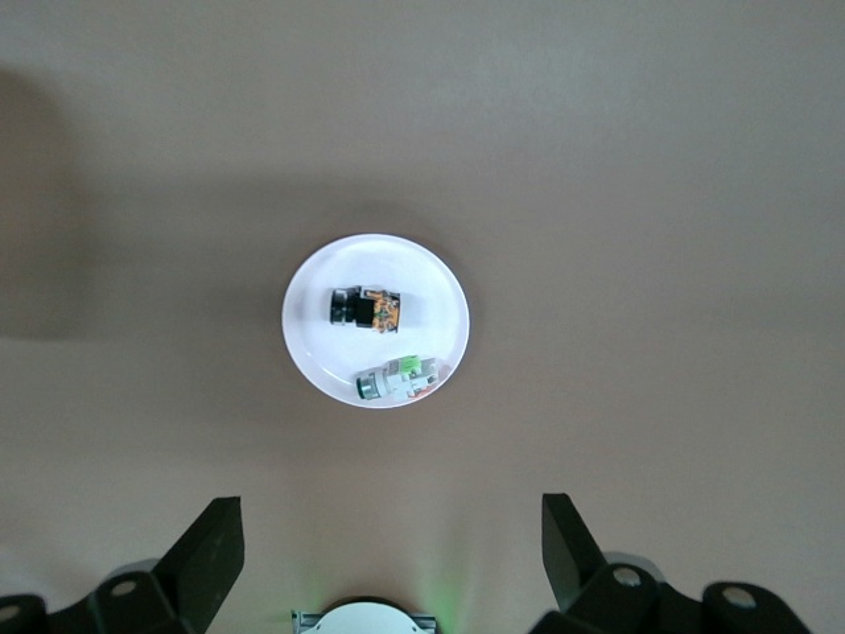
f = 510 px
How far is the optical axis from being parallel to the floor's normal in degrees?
20°
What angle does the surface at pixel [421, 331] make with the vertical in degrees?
87°
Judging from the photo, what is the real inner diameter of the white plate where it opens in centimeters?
17.5 centimetres
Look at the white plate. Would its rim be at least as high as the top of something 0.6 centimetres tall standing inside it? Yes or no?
yes
